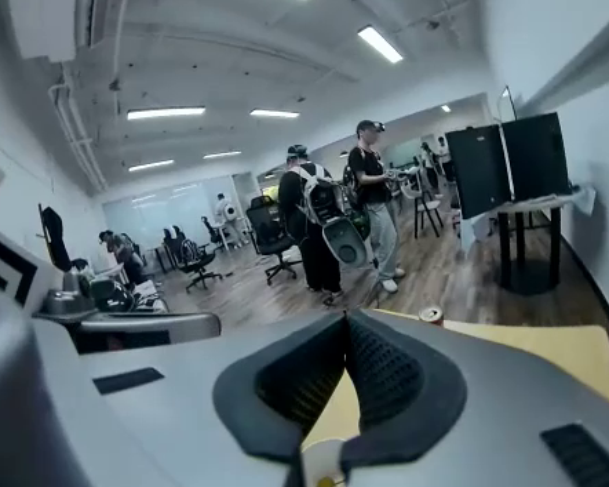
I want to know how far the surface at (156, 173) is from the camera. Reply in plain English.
The surface at (156, 173) has a depth from the camera of 5.03 metres.

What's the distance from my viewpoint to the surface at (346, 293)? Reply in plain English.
The surface at (346, 293) lies at roughly 2.11 metres from the camera.

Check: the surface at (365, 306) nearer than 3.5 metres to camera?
Yes

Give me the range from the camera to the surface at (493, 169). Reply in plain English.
The surface at (493, 169) is at a depth of 0.79 metres.

